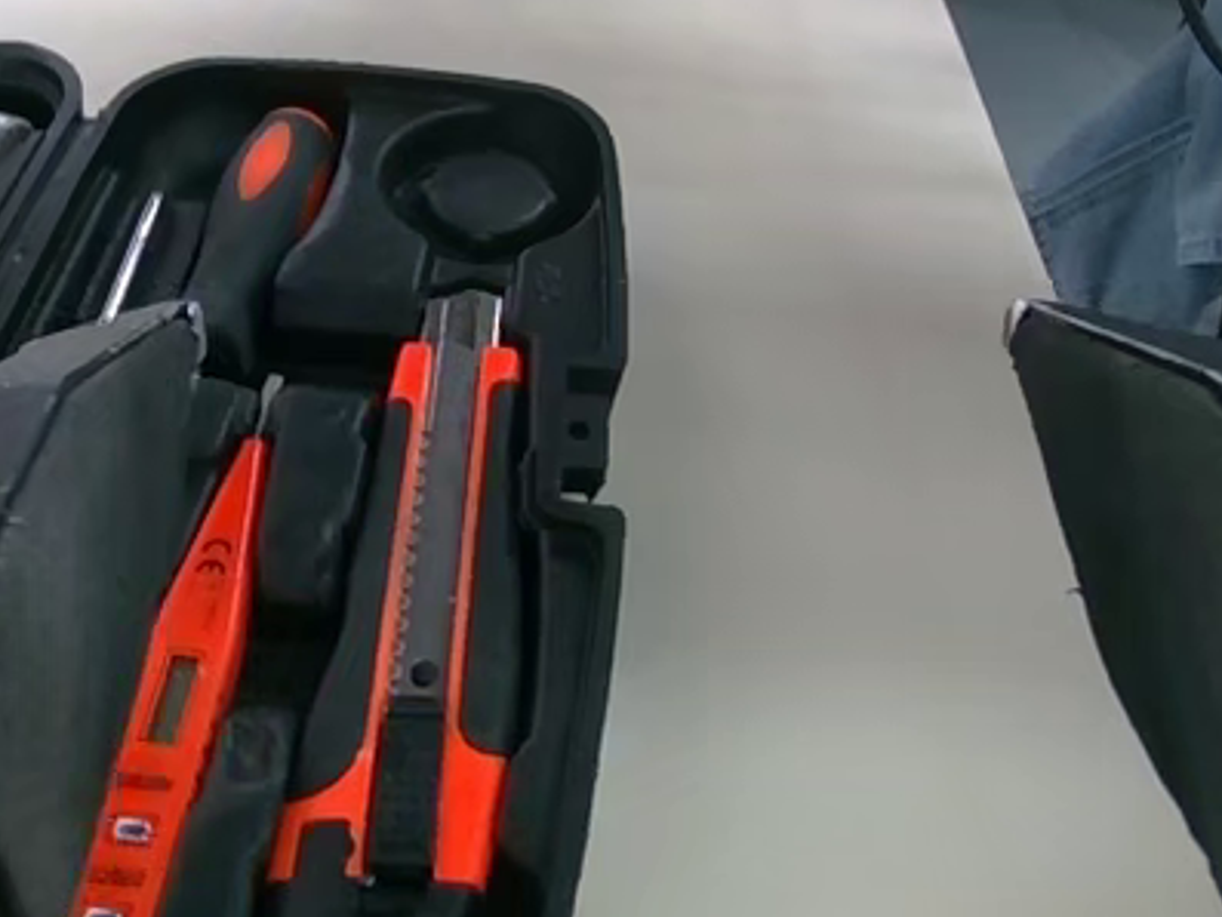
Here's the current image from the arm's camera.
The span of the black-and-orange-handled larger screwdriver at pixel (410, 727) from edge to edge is 0.033m.
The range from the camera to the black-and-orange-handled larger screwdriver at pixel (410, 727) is 0.215m.
